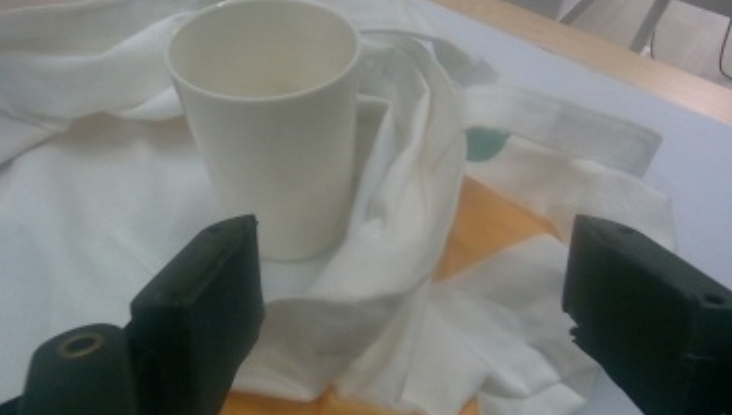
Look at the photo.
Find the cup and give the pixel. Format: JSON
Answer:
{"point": [272, 115]}
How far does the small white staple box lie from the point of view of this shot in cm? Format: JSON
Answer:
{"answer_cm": null}
